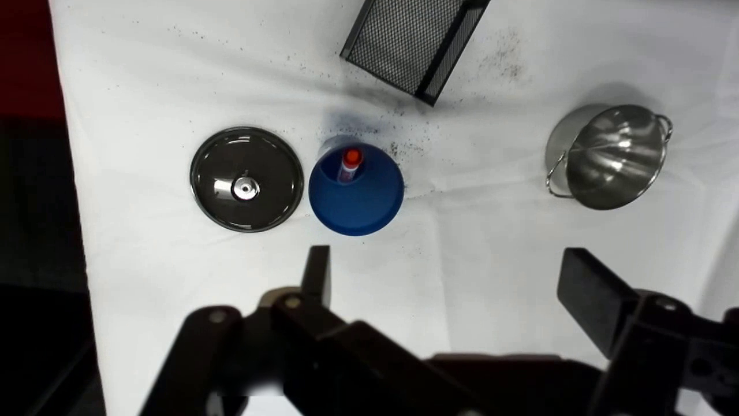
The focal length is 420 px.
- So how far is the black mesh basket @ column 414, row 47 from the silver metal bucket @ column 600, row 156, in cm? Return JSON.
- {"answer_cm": 26.0}
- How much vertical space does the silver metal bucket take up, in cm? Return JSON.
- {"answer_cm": 4.8}
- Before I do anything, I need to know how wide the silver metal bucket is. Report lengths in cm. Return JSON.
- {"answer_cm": 13.1}
